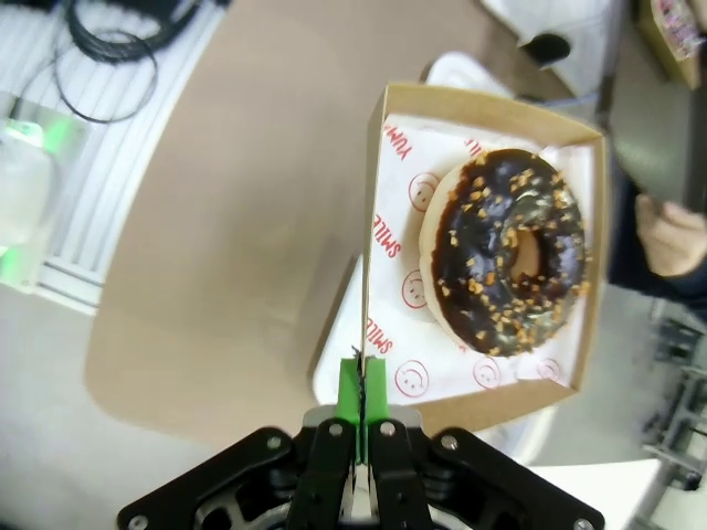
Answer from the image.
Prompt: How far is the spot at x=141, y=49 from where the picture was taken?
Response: Approximately 16.7 in.

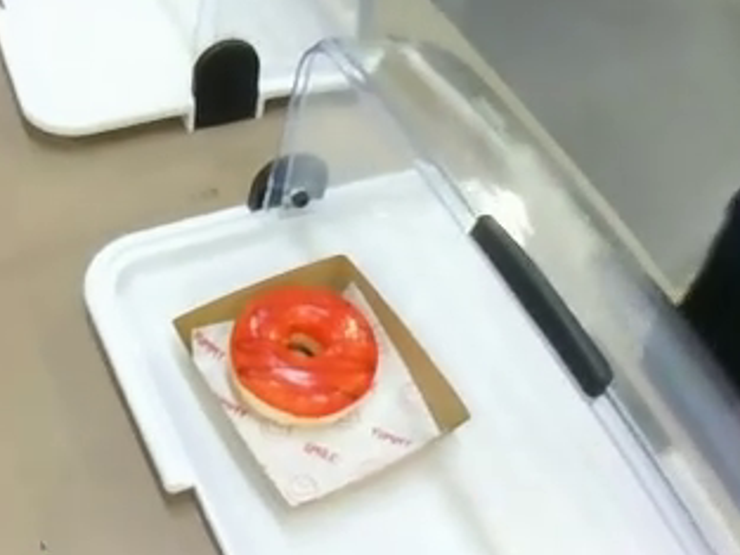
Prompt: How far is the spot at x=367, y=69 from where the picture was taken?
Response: Approximately 17.5 in.

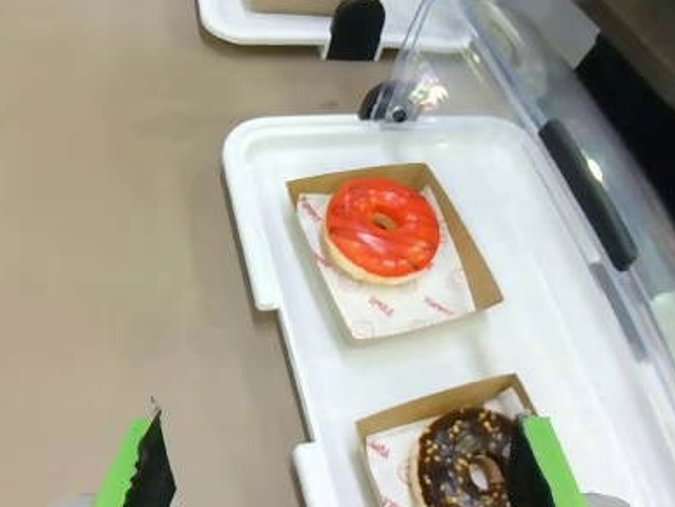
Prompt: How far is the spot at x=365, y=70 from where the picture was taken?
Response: Approximately 25.1 in.

